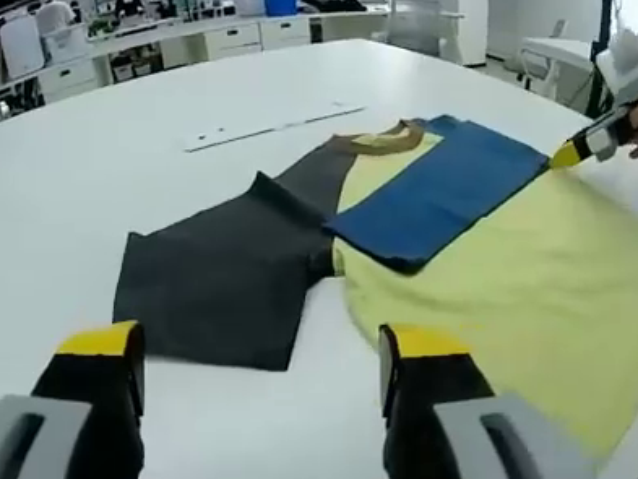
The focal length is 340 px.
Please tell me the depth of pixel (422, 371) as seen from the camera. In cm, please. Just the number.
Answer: 8.4
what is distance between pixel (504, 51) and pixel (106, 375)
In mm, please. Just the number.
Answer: 5624
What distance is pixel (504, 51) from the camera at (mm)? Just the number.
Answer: 4042
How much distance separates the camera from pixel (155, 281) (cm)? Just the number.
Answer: 23.9
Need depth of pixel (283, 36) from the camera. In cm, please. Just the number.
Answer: 213.2
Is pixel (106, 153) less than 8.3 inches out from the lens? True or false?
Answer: False.
